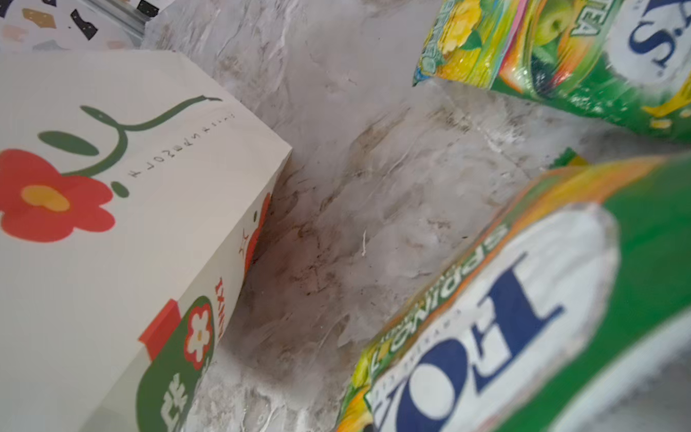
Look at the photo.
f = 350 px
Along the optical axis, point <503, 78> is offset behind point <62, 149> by one inch.
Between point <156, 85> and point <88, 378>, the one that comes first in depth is point <88, 378>.
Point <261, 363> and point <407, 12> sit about eleven inches from each other.
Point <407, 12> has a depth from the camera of eleven inches.
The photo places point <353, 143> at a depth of eleven inches.
